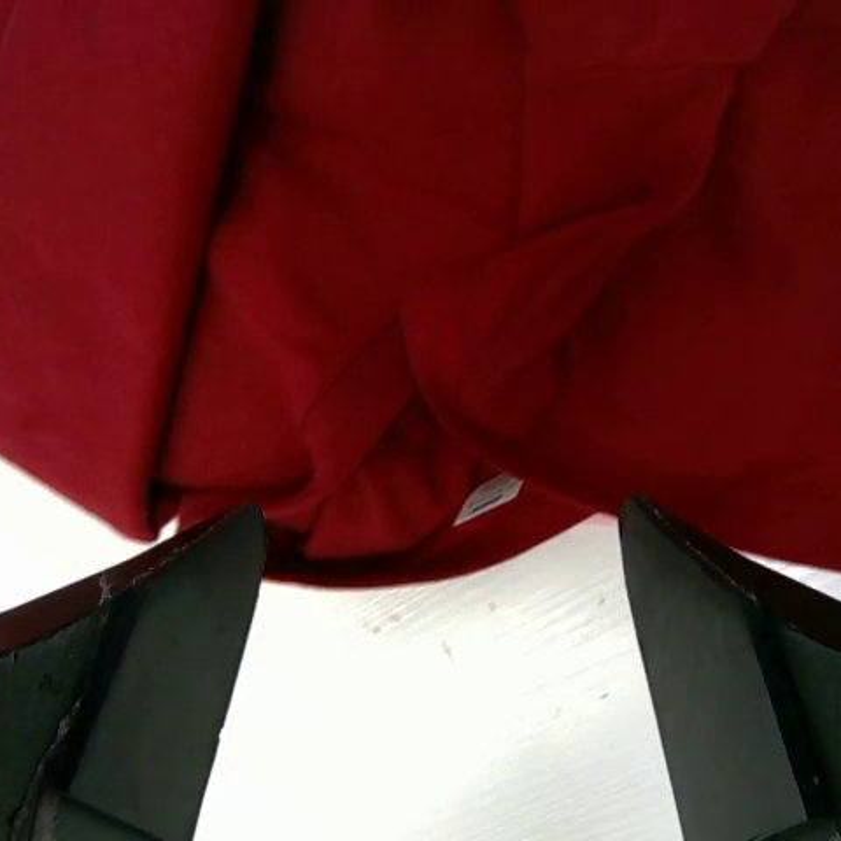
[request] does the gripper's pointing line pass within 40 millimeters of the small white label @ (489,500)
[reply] no
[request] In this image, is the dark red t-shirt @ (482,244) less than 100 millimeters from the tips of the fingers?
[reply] yes
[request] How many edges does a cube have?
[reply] A cube has 12 edges.
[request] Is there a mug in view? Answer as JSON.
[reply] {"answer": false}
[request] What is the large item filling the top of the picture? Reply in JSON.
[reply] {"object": "red cloth"}
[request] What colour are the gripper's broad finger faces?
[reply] They are dark grey.
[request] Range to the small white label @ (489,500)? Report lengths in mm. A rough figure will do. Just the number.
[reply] 231
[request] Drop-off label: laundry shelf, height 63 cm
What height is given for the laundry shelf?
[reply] The laundry shelf height is given as 63 cm.
